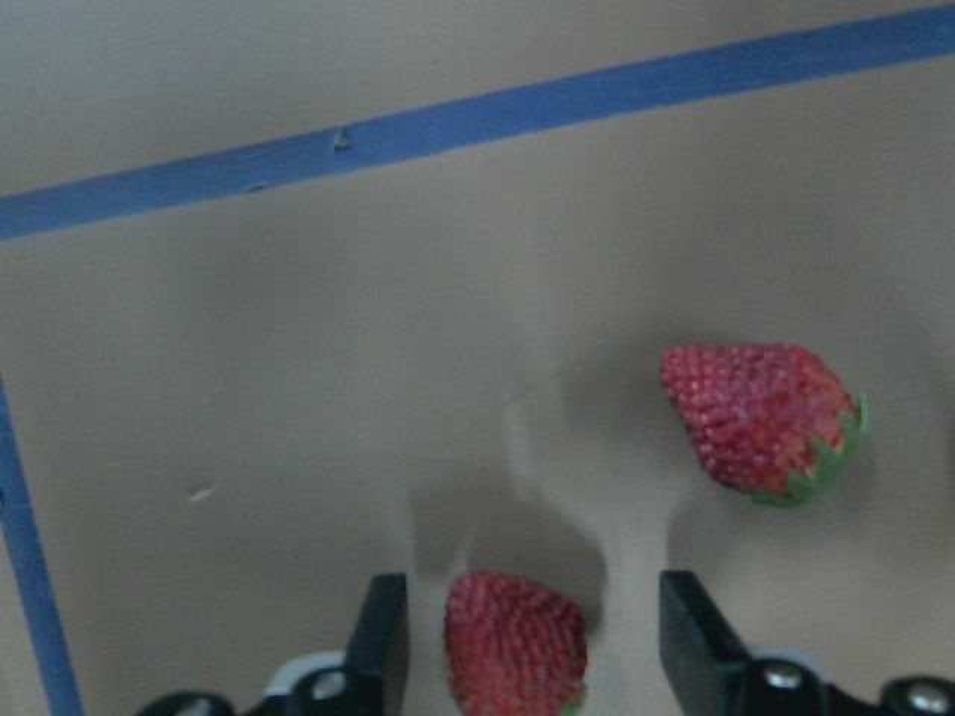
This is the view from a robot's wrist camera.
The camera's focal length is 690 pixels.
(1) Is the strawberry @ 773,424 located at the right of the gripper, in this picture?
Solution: Yes
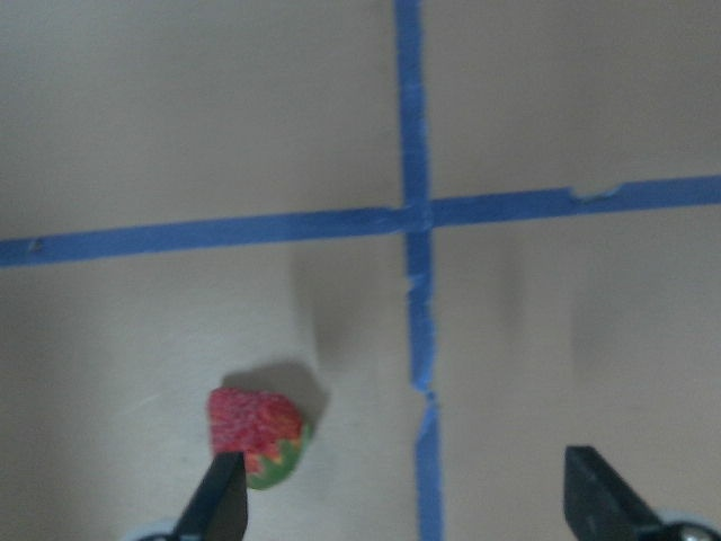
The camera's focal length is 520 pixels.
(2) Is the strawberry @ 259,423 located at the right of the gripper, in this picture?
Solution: No
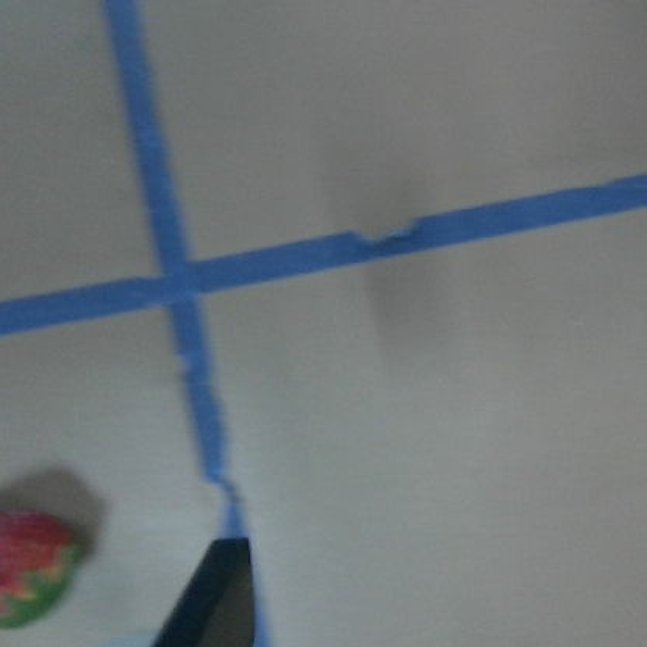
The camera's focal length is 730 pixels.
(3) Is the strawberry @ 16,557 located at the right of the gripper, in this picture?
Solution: No
